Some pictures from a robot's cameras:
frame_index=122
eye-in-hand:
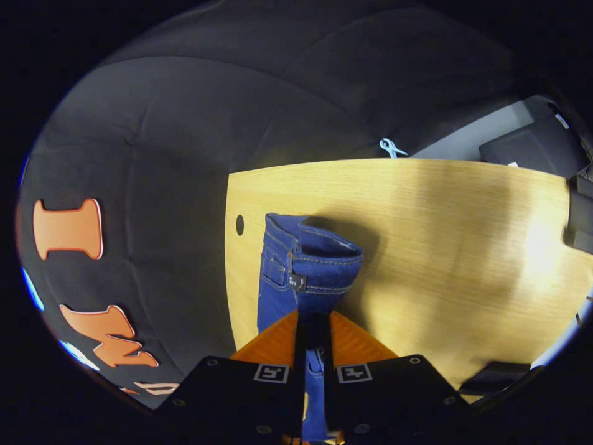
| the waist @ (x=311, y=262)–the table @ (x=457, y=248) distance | 11.1 centimetres |
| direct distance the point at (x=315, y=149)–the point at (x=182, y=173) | 42.9 centimetres |
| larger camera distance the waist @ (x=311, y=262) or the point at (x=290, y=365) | the waist @ (x=311, y=262) |
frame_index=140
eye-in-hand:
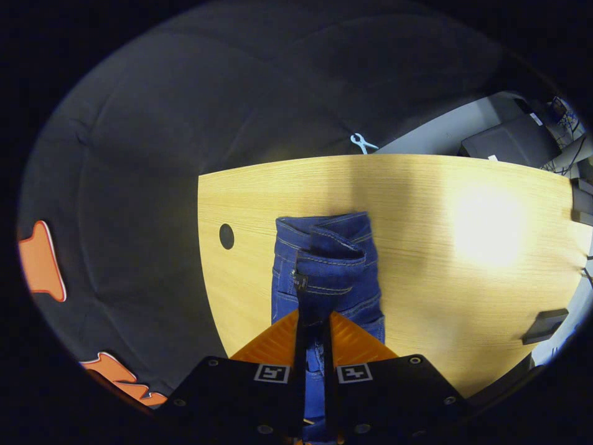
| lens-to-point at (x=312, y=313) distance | 13.0 centimetres |
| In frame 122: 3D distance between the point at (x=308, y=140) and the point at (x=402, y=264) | 56.4 centimetres |
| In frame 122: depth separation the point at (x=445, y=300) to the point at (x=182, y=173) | 34.9 centimetres |
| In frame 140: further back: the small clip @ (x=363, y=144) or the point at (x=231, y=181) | the small clip @ (x=363, y=144) |
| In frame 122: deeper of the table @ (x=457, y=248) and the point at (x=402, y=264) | the point at (x=402, y=264) |
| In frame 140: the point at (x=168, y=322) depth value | 34.4 centimetres |
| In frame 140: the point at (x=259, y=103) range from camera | 40.2 centimetres |
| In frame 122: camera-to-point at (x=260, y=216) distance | 37.7 centimetres |
